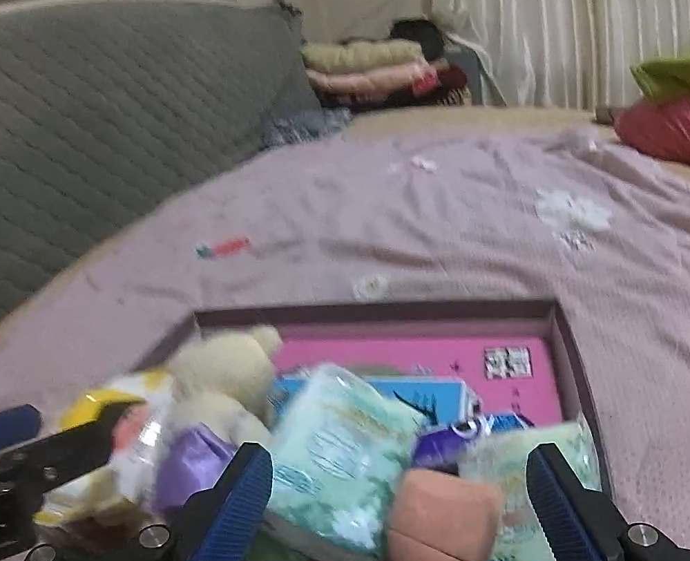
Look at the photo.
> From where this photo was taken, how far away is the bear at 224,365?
It's about 18.3 cm away.
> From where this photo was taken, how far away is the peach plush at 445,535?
It's about 10.8 cm away.
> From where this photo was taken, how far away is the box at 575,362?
It's about 21.2 cm away.
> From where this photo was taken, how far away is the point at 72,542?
It's about 15.9 cm away.
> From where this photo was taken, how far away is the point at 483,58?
It's about 228.4 cm away.
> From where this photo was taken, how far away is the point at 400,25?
It's about 236.8 cm away.
